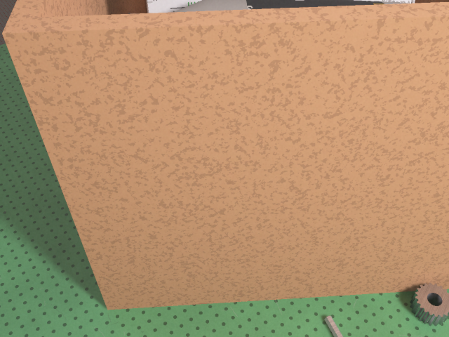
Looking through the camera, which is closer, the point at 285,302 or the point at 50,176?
the point at 285,302

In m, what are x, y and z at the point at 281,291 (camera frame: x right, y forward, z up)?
(0.040, 0.341, -0.086)

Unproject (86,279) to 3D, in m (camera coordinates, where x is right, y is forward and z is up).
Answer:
(-0.102, 0.361, -0.082)

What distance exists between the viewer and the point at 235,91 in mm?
211

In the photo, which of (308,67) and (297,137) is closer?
(308,67)

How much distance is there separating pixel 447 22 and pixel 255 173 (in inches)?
4.33

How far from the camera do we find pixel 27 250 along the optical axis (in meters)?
0.378

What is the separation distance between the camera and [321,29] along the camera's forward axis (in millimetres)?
191

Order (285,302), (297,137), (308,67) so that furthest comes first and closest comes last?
(285,302) → (297,137) → (308,67)

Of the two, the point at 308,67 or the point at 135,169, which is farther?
the point at 135,169

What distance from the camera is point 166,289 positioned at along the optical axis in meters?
0.329

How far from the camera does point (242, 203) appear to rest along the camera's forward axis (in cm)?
26.7

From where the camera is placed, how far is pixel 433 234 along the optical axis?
0.301 metres

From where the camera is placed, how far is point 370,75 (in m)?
0.209

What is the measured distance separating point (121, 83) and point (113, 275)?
15.2cm

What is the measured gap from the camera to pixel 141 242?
28.8cm

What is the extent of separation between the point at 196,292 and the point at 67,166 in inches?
5.56

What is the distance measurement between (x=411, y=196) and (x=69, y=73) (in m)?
0.190

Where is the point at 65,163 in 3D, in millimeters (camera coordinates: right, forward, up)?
(-77, 236, 2)

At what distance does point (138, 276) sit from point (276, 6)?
0.603 ft

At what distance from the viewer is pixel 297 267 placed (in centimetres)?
31.9

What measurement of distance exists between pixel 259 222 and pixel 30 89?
0.142m

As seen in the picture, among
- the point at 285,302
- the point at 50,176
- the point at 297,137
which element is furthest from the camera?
the point at 50,176
